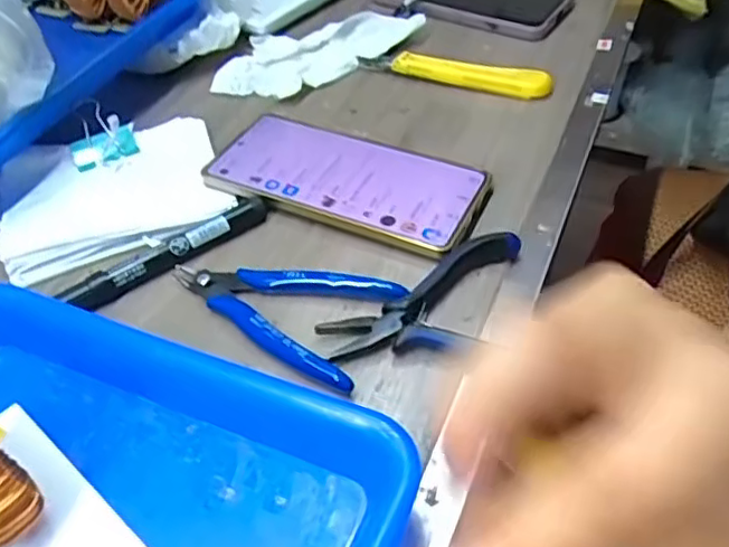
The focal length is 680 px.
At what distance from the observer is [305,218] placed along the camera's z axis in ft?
1.283

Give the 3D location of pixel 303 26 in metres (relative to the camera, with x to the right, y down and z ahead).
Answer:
(-0.050, -0.201, 0.549)

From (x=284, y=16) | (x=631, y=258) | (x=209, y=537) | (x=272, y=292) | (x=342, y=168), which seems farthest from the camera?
(x=631, y=258)

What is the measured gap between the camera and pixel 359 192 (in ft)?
1.297

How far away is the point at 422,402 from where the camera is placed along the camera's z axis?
1.022 feet

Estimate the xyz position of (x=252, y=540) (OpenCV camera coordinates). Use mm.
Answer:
(-45, 107, 270)

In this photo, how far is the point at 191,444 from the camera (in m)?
0.299

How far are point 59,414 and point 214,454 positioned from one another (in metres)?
0.080

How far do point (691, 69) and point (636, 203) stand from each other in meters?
0.855

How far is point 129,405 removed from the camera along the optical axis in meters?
0.314

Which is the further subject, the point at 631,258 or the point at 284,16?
the point at 631,258

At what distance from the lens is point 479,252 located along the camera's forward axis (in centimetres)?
36.3

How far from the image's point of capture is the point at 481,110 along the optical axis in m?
0.470

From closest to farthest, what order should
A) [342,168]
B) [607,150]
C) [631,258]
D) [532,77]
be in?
[342,168], [532,77], [631,258], [607,150]

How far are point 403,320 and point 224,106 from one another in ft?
0.792

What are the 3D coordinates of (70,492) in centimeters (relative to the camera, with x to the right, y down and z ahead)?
(-12.5, 9.4, 28.6)

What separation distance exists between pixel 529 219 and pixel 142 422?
23.6 centimetres

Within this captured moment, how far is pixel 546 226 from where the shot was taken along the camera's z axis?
38.5cm

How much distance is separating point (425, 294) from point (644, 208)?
513mm

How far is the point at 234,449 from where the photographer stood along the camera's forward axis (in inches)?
11.70

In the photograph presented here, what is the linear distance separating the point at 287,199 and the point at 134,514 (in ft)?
0.620

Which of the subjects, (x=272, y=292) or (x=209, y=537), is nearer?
(x=209, y=537)

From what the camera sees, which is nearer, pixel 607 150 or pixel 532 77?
pixel 532 77
